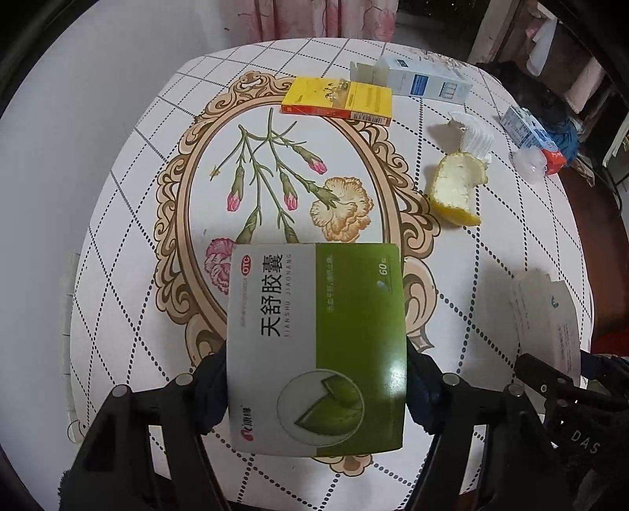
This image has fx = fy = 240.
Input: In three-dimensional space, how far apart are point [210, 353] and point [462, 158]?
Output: ~222 millimetres
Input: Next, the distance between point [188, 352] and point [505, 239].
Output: ~253 millimetres
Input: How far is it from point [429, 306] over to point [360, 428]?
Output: ~94 millimetres
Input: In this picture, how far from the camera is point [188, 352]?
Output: ~139 millimetres
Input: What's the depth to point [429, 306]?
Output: ~142 millimetres
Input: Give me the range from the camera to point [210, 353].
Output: ~139 millimetres
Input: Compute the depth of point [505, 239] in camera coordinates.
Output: ~152 millimetres
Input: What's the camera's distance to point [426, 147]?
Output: ~178 millimetres
